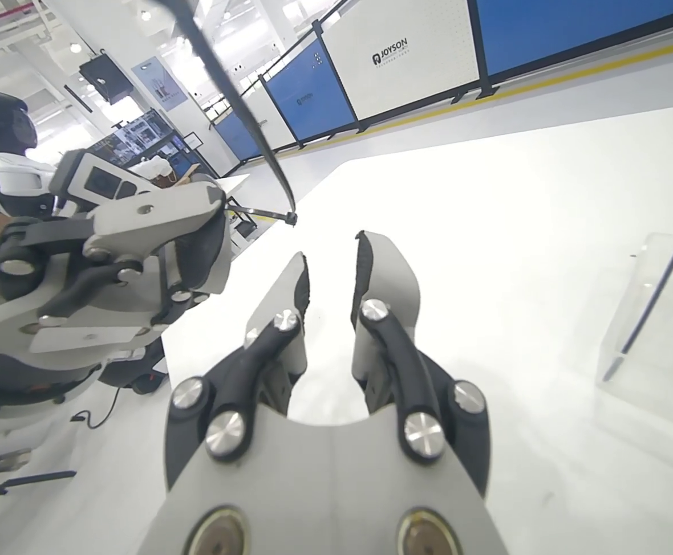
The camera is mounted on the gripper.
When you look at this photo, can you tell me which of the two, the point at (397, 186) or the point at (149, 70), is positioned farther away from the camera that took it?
The point at (149, 70)
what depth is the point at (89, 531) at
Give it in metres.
Roughly 1.25 m
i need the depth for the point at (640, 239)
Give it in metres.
Roughly 0.19 m
